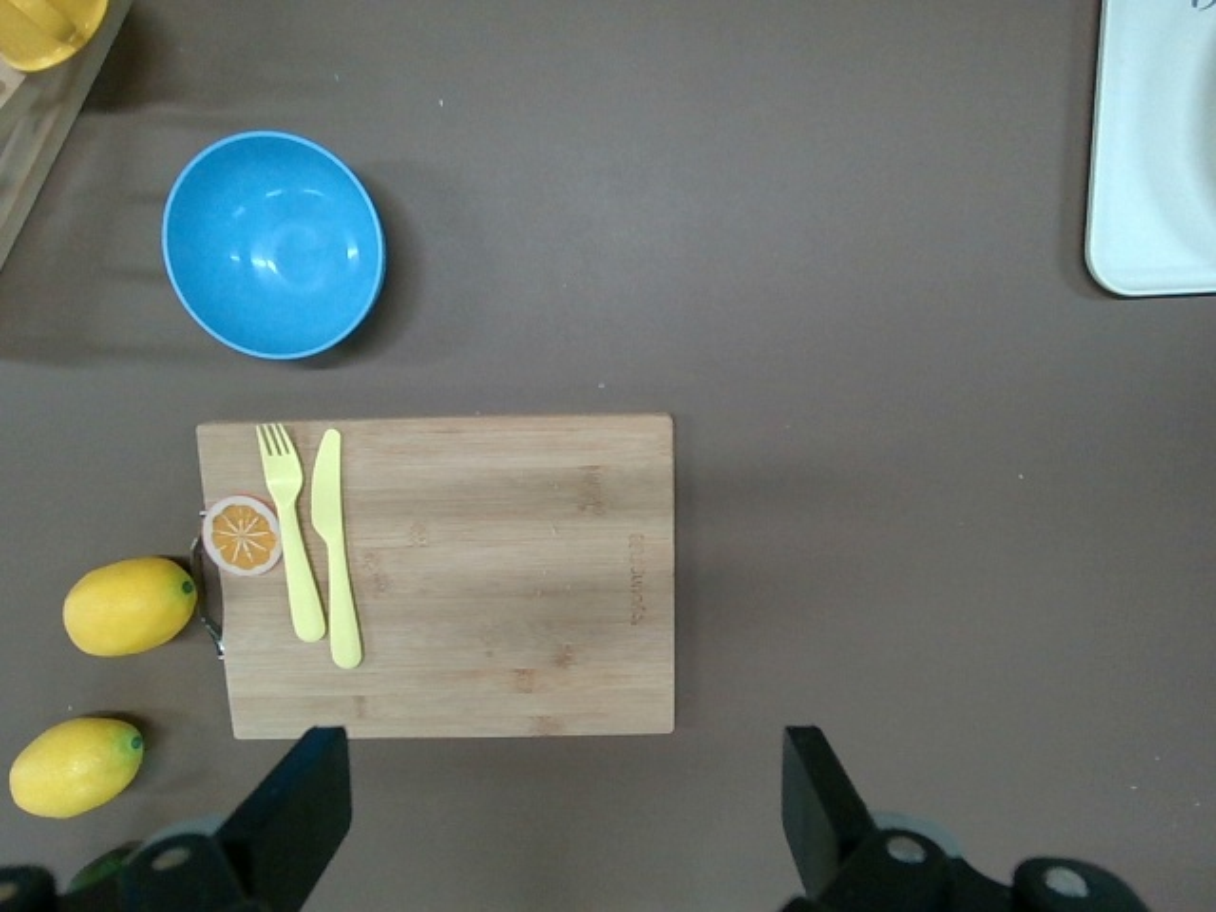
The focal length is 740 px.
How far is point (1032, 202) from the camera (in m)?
0.495
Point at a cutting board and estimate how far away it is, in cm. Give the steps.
Location: (513, 540)
Opposite edges: (221, 580), (673, 574)
Size in pixels = sqrt((673 - 221)^2 + (580 - 574)^2) = 452 px
True size ≈ 32.3 cm
Depth = focal length * true size / size in pixels = 740 * 32.3 / 452 = 52.9 cm
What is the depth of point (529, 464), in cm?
51.1
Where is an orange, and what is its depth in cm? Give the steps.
Location: (242, 540)
Opposite edges: (202, 535), (280, 535)
Size in pixels = 280 - 202 = 78 px
True size ≈ 5.6 cm
Depth = focal length * true size / size in pixels = 740 * 5.6 / 78 = 53.1 cm
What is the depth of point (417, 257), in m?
0.501
